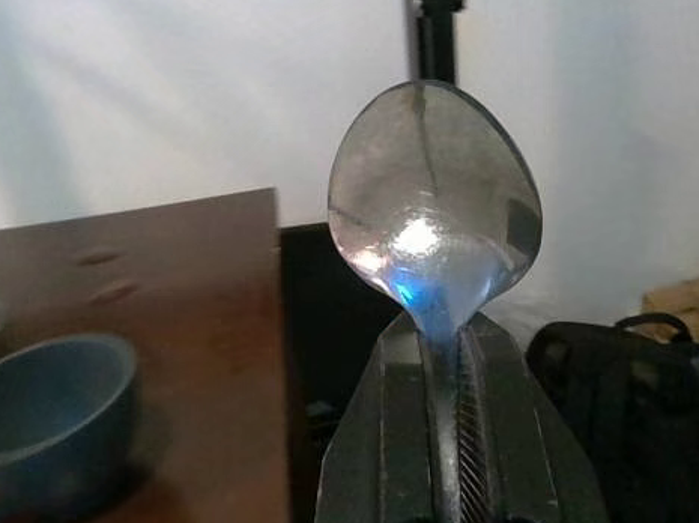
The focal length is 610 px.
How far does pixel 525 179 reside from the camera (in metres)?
0.126

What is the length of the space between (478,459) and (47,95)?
3.189 ft

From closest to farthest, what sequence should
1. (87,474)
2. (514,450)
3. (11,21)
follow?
(514,450)
(87,474)
(11,21)

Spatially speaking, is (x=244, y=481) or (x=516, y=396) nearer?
(x=516, y=396)

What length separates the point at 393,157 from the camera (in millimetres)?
123

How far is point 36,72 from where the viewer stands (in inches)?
34.42

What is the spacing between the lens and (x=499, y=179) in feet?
0.386

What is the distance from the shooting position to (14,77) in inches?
34.42

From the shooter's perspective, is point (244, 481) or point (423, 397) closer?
point (423, 397)

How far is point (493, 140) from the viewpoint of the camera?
0.125m

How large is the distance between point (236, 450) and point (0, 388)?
122 millimetres

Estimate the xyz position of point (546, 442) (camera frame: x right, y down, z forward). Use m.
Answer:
(0.024, 0.022, 0.073)

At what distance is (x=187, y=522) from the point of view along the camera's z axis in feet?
0.939

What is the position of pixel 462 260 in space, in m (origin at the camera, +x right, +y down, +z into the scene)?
(0.020, 0.000, 0.108)

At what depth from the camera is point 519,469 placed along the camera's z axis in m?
0.069

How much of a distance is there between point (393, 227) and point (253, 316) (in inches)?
13.35

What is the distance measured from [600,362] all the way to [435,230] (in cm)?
84.8

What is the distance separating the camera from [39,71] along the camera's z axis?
875mm

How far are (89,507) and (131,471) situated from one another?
30 mm

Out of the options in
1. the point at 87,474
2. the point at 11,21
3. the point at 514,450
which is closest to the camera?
the point at 514,450

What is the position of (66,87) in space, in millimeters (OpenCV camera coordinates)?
(-408, -252, 888)

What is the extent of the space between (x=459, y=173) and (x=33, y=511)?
0.256 m

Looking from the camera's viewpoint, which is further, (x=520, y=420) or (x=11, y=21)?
(x=11, y=21)
